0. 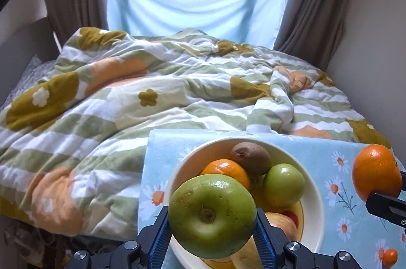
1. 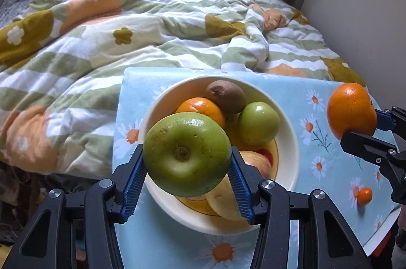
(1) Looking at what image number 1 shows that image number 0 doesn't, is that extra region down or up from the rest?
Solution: Down
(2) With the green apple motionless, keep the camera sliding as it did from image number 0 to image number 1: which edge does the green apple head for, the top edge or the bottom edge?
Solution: The top edge
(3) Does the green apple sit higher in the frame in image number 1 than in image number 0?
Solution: Yes
